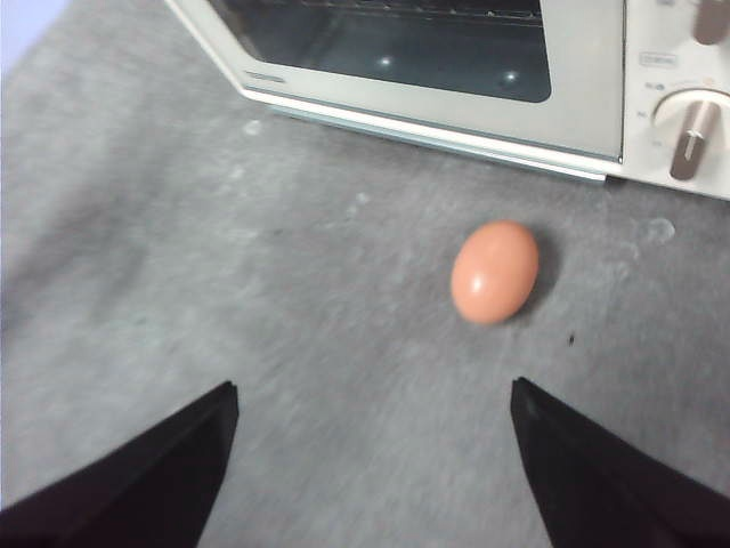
(1) Tell me the distance from the viewpoint to the cream toaster oven. (in mm)
Solution: 233 mm
(2) the egg broader than 60 mm
Solution: no
